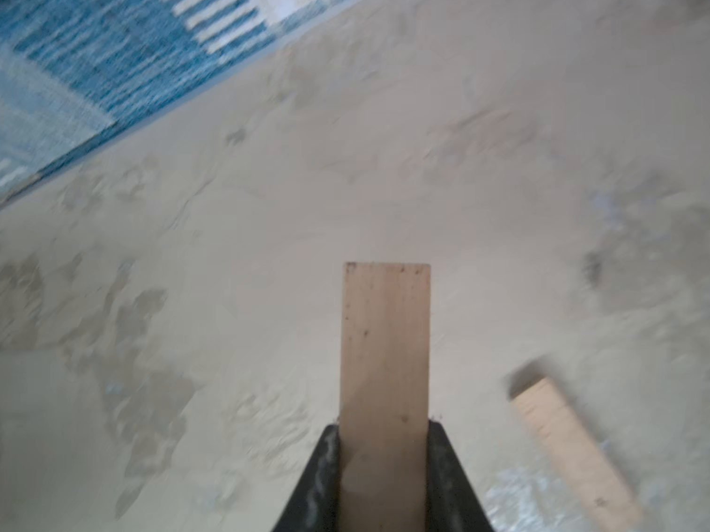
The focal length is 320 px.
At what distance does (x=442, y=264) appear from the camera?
221 mm

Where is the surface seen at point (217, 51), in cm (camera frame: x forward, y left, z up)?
(35.4, 14.5, 21.5)

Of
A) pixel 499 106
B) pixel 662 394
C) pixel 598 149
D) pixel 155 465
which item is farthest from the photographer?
pixel 155 465

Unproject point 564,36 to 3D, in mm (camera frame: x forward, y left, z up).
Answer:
(224, -157, 161)

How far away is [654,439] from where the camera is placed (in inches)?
6.34

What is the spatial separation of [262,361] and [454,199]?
0.614 feet

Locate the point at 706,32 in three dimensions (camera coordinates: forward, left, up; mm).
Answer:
(191, -235, 146)

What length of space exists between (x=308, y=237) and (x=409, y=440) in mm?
200

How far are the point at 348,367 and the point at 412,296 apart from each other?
2.5 centimetres

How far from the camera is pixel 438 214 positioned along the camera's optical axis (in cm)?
23.0

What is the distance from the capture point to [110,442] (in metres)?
0.290

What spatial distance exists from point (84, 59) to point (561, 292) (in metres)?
0.466

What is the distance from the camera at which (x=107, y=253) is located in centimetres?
34.0

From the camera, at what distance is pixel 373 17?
0.288 metres

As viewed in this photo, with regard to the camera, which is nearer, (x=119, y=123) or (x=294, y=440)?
(x=294, y=440)

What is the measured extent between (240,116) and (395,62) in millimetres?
155

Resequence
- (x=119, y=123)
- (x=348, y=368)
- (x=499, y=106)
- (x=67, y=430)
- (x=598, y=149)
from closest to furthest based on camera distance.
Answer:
1. (x=348, y=368)
2. (x=598, y=149)
3. (x=499, y=106)
4. (x=67, y=430)
5. (x=119, y=123)

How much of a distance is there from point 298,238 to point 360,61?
0.159 metres

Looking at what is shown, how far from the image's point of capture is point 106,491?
11.05 inches

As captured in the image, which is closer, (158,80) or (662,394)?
(662,394)

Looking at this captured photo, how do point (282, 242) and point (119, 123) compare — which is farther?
point (119, 123)

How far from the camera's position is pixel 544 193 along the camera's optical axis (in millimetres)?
206

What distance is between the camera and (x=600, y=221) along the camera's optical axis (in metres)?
0.191
